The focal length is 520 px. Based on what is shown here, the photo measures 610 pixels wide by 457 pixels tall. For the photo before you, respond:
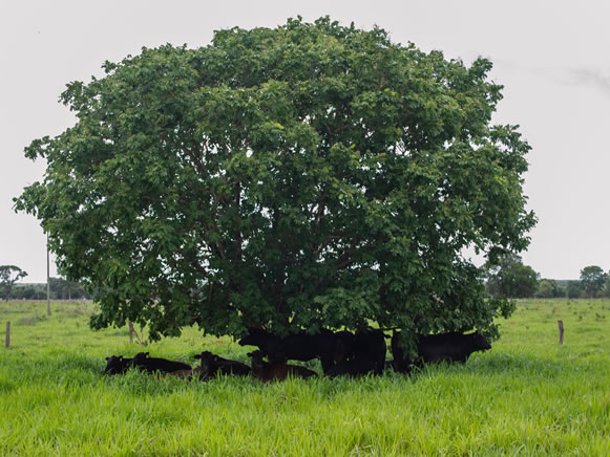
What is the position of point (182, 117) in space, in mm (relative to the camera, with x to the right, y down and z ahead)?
(-3012, -2718, 12826)

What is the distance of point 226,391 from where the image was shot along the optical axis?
9.78 meters

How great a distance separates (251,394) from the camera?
937 cm

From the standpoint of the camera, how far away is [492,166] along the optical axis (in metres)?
11.9

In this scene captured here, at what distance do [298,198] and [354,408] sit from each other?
518 cm

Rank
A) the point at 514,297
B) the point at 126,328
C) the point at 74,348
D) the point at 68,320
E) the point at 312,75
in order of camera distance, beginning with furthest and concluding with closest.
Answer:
1. the point at 514,297
2. the point at 68,320
3. the point at 126,328
4. the point at 74,348
5. the point at 312,75

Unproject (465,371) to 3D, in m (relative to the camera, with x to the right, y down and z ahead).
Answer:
(3.68, 3.28, 11.92)

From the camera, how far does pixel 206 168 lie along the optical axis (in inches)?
503

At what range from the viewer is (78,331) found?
30235 millimetres

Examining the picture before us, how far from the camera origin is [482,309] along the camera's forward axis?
1371cm

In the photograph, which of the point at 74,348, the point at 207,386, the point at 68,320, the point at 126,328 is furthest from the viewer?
the point at 68,320

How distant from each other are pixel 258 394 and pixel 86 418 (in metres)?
2.91

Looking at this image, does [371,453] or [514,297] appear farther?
[514,297]

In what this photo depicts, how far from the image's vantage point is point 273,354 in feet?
44.9

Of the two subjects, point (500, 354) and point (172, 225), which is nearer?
point (172, 225)

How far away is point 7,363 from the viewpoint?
45.5ft

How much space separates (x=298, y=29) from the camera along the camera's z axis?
14.2m

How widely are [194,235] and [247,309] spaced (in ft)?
7.12

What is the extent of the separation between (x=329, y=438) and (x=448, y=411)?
214cm

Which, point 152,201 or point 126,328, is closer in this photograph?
point 152,201

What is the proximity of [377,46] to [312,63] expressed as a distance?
1636mm

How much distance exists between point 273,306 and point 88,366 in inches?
218

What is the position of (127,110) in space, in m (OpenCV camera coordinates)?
(-4.03, -2.68, 11.87)
